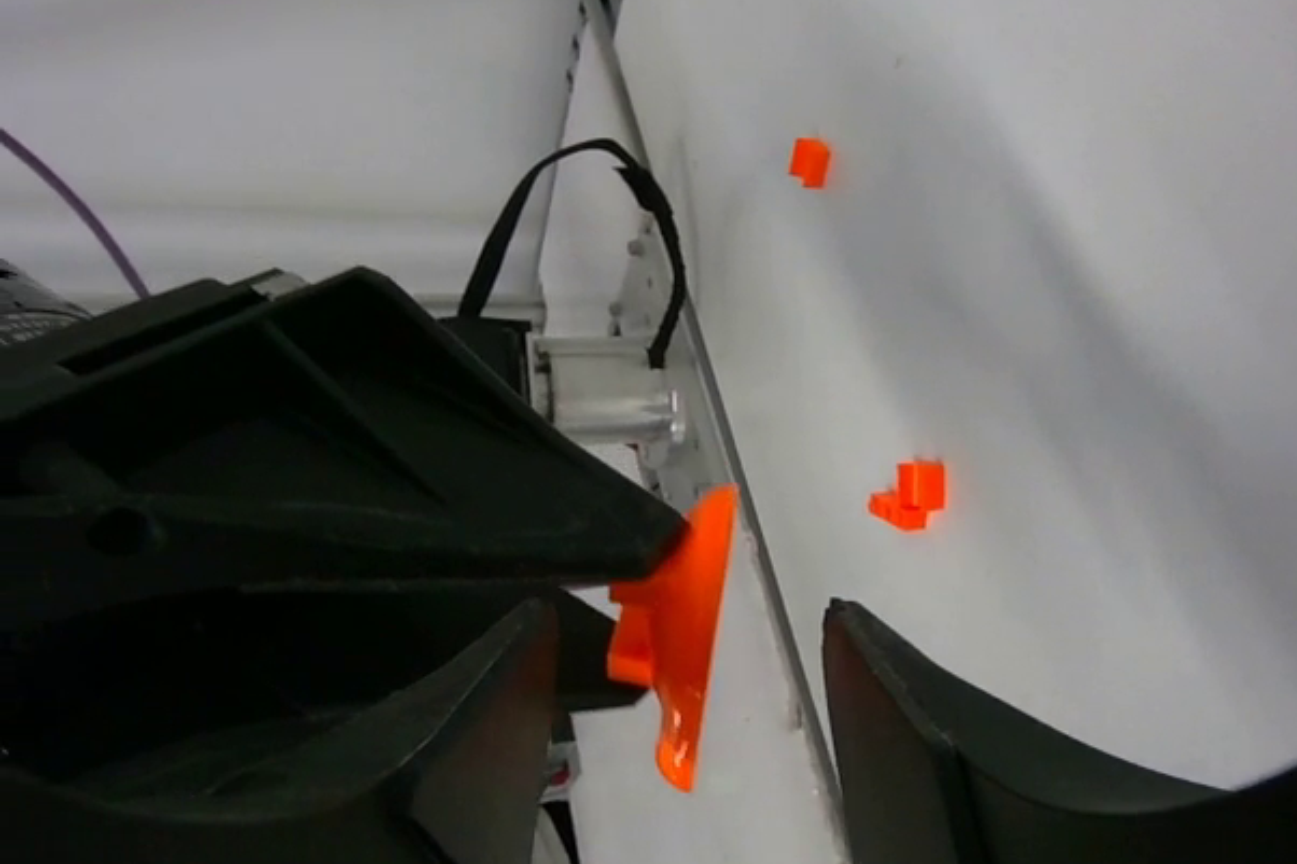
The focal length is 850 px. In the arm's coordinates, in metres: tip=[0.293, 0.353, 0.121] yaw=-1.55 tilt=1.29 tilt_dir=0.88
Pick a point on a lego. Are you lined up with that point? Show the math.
Lego: at (686, 612)
Spot straight below the gripper: (689, 616)
Error right in the image ~ 0.007 m
Error up in the image ~ 0.003 m
Image right, in the arm's axes = (cos(yaw), sin(yaw)) = (cos(-1.55), sin(-1.55)) = (0.021, -1.000)
Image up, in the arm's axes = (-sin(yaw), cos(yaw)) = (1.000, 0.021)
Move = error right * image right + error up * image up = 0.007 * (0.021, -1.000) + 0.003 * (1.000, 0.021) = (0.003, -0.007) m
Goal = tip + move = (0.293, 0.353) + (0.003, -0.007) = (0.296, 0.346) m
Length of the move = sqrt(0.003**2 + (-0.007)**2) = 0.008 m
Lined up (within 0.02 m)? 0.008 < 0.02, so yes
